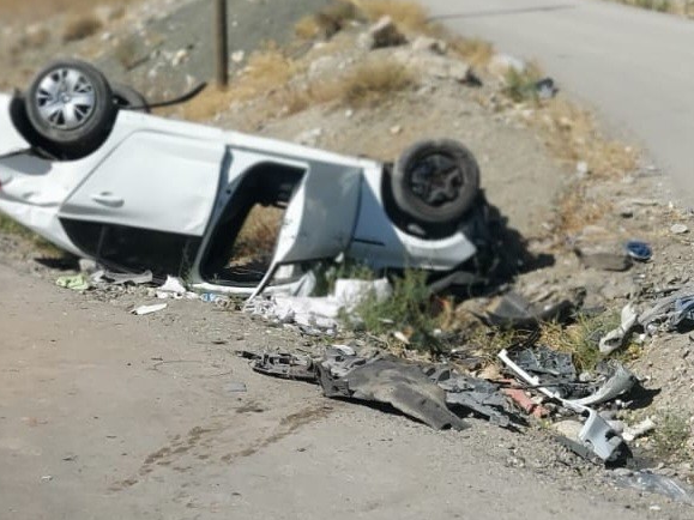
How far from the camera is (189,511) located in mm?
5635

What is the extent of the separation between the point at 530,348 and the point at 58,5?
23916 mm

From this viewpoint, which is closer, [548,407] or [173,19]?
[548,407]

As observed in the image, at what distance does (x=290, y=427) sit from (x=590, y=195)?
18.5ft

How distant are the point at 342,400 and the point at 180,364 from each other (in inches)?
44.7

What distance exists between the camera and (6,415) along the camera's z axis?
687cm

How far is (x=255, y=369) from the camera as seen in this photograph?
307 inches

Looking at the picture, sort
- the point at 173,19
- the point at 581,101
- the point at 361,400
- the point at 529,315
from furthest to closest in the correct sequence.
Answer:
the point at 173,19
the point at 581,101
the point at 529,315
the point at 361,400

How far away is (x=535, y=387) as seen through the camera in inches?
315

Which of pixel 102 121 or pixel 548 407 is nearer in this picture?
pixel 548 407

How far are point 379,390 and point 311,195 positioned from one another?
8.29 feet

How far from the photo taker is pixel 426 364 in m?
8.34

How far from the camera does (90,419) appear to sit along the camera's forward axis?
682cm

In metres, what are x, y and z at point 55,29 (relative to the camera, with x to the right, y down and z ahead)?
(-5.90, -4.68, 27.53)

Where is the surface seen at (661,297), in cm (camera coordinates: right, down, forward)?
(208, 25, 892)

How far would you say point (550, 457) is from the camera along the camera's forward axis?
653 centimetres

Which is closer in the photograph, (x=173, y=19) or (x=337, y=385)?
(x=337, y=385)

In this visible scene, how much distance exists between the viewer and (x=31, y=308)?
917 centimetres

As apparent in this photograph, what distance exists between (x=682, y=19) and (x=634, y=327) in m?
11.3

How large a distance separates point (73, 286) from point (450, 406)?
3.73 metres

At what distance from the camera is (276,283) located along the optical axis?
9.53 meters

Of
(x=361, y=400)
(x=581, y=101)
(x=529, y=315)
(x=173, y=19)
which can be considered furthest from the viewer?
(x=173, y=19)

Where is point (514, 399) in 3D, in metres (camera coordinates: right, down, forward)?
(0.96, 0.80, 7.70)
